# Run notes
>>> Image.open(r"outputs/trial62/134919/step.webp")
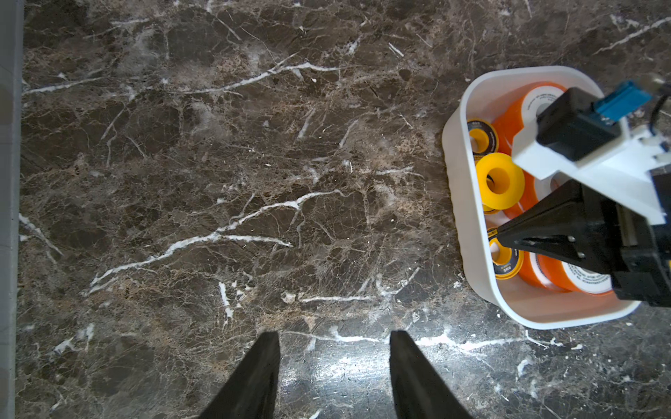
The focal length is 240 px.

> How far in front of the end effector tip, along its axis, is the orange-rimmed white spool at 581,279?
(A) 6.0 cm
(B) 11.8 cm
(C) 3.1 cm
B
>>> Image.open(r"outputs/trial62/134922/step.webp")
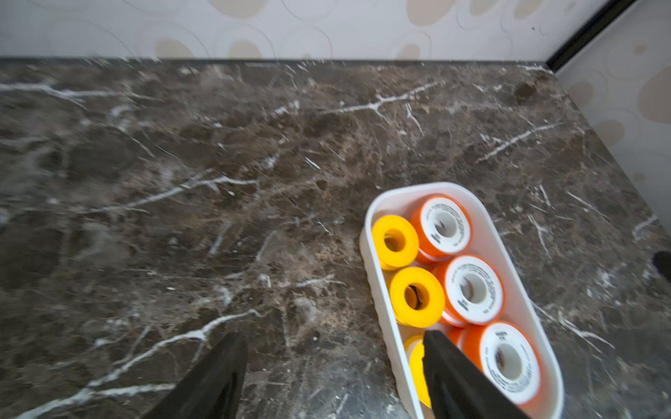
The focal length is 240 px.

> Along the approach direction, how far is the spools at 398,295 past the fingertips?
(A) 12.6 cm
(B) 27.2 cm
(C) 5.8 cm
A
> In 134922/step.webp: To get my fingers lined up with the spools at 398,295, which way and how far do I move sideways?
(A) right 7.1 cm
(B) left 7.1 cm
A
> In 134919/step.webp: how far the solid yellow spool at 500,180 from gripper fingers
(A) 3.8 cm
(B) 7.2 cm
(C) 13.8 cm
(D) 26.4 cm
D
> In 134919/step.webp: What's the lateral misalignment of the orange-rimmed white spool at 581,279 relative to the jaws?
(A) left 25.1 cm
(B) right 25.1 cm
B
